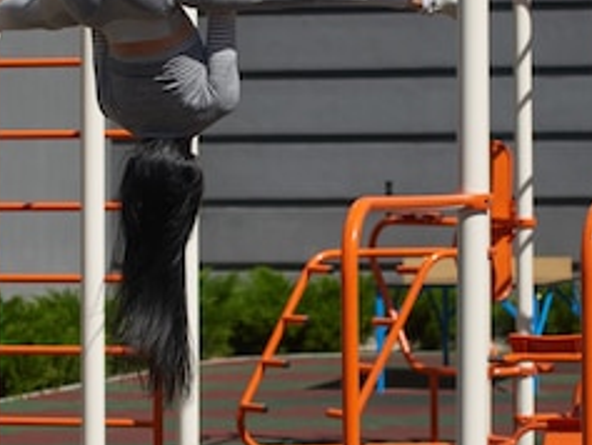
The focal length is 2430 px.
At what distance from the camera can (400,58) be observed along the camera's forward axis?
2003cm

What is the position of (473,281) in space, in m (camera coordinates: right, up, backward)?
(0.47, -0.15, -6.39)

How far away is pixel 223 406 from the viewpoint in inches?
606

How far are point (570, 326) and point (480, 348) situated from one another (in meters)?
12.9

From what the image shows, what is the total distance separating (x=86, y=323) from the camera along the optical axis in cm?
856

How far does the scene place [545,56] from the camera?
19.8 metres

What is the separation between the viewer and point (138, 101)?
6.56 m

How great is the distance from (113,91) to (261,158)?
44.4ft

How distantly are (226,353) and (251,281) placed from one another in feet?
2.60

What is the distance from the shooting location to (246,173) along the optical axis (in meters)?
20.2

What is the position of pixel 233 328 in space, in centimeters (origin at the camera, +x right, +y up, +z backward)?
(-49, -84, -1920)

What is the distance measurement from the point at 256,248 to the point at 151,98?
44.9 feet

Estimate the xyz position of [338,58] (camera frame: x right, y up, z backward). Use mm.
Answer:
(351, 1355, -20095)

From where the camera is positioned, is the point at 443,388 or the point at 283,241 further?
the point at 283,241

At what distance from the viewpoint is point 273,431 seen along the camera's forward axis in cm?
1376

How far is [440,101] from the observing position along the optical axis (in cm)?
1993

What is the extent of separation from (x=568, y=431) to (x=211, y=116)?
4.61 meters

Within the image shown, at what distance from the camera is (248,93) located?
20.3 metres

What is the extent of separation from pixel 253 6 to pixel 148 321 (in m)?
0.95
